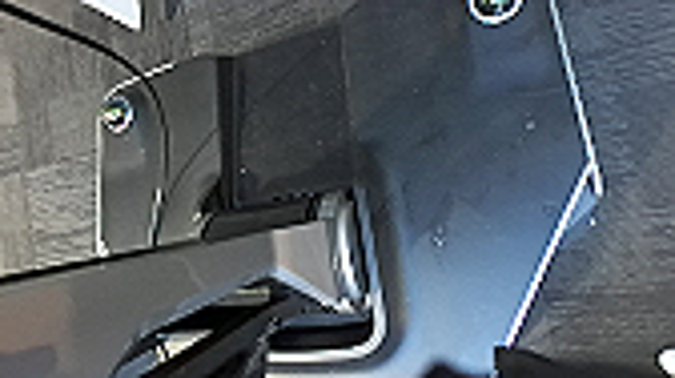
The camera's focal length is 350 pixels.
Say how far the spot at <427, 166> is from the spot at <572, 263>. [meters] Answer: 0.188 m
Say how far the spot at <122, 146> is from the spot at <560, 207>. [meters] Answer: 0.565 m
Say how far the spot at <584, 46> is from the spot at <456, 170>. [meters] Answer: 0.185 m
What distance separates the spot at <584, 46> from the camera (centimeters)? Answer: 36.5 cm
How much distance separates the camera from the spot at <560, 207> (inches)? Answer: 13.4 in
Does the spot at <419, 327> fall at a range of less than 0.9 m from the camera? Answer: yes
